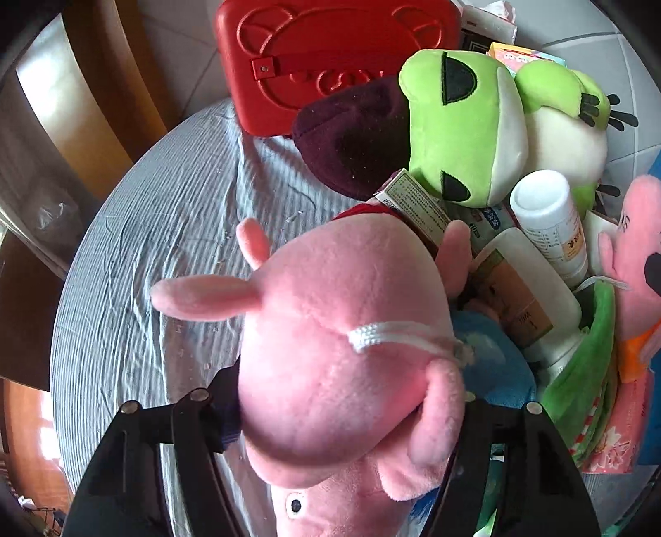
Distance of point (516, 279) relative to the maroon cap at (355, 141)?
14.7 cm

Find the real distance, not the image one, between point (210, 344) and point (509, 168).
27.2 cm

How far apart are point (405, 314) and point (266, 206) in real space, point to point?
23.4 cm

Order point (509, 168) and the maroon cap at (355, 141) by distance to the camera: which is closest?
point (509, 168)

